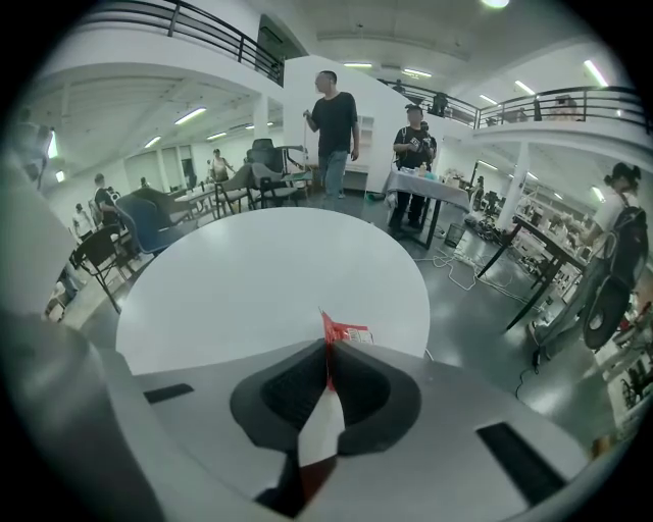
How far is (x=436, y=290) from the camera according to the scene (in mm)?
1282

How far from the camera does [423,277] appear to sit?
1405mm

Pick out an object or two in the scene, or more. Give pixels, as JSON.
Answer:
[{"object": "thin red-and-white wrapper", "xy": [341, 332]}]

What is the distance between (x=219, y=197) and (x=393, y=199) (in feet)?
6.939

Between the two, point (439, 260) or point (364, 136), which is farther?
point (364, 136)

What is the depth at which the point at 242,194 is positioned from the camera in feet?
6.157

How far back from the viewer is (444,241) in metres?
2.119

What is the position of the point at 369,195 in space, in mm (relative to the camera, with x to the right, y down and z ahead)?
(1081, -1742, 3714)

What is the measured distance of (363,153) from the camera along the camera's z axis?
3.492 m

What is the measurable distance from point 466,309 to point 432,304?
0.390m

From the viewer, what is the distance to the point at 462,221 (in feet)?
10.041

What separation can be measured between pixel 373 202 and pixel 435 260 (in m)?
2.353

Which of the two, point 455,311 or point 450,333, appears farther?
point 455,311

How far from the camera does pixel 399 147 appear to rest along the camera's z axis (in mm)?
1827

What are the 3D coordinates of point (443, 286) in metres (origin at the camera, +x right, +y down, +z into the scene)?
(1.144, 0.242, 1.312)

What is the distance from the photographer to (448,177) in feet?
3.983

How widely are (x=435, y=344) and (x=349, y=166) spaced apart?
157.96 inches

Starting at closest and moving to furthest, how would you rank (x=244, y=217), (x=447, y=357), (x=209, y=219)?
(x=244, y=217)
(x=447, y=357)
(x=209, y=219)
